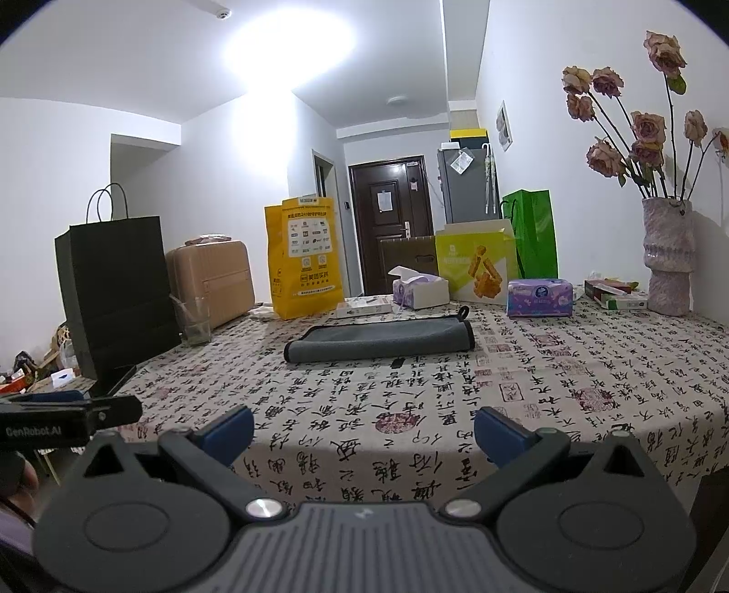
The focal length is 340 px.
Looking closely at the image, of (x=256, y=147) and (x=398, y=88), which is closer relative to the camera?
(x=256, y=147)

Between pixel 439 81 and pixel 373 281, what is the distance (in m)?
3.075

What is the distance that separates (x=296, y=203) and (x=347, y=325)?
348 millimetres

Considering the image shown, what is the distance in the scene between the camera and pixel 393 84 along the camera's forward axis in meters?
3.075

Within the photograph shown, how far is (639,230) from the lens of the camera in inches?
27.69

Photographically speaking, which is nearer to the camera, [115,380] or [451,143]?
[115,380]

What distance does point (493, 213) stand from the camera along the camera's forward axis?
303.6 cm

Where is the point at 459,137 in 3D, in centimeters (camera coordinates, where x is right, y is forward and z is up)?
(95.5, 299.5, 195.7)

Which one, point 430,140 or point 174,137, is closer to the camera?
point 174,137

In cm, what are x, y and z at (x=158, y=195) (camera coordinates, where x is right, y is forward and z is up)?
(-243.5, 320.7, 156.6)

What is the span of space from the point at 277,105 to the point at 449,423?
3489 millimetres

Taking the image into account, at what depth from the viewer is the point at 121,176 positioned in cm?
322.8

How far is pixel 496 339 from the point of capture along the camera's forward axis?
511mm

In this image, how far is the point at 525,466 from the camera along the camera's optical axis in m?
0.068

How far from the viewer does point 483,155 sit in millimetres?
2882

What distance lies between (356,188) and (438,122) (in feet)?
5.308

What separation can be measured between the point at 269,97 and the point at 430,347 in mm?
3425

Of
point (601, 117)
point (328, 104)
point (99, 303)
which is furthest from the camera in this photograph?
point (328, 104)

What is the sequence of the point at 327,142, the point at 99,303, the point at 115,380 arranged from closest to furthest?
the point at 115,380 → the point at 99,303 → the point at 327,142

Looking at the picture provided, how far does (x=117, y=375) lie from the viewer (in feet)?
1.665

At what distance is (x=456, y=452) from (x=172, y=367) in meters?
0.534

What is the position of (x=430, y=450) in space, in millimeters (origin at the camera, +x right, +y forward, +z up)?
(53, 265, -101)

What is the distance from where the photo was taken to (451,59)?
2.275 m
